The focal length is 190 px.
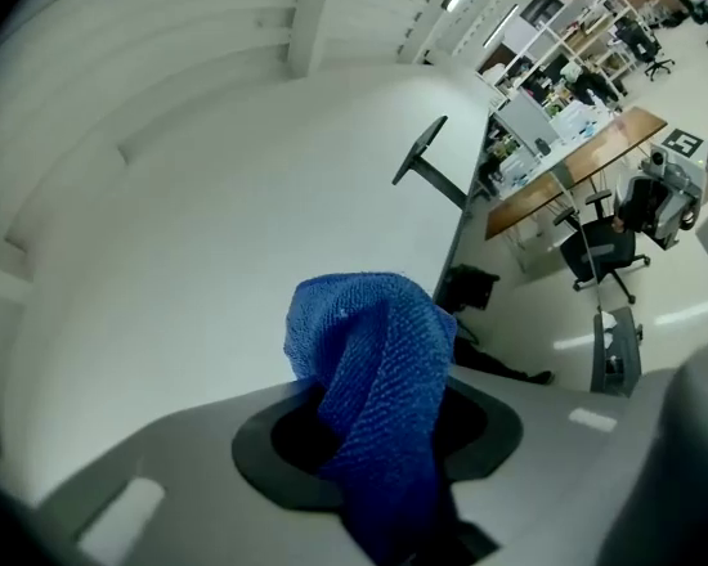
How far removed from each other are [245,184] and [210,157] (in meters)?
0.217

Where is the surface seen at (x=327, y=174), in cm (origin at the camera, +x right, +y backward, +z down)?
(-11.8, -74.1, -45.3)

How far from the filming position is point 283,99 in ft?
2.457

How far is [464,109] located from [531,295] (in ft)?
6.989

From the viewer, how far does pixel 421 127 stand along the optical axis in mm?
1023

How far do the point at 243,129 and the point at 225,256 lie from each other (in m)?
0.599

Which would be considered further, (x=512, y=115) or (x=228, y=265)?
(x=512, y=115)

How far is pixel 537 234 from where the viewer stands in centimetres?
186.0

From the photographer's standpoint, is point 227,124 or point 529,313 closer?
point 227,124

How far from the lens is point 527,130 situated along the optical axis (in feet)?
4.715

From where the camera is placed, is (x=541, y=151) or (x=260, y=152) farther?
(x=541, y=151)

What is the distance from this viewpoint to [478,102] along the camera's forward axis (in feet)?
5.461

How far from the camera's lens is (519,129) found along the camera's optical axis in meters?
1.505

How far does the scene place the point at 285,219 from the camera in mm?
657

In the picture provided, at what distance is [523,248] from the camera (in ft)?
6.521

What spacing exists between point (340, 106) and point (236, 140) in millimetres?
618

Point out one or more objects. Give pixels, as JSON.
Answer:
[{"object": "cloth", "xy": [376, 395]}]

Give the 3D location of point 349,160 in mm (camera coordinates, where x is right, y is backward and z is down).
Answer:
(-30, -790, -561)
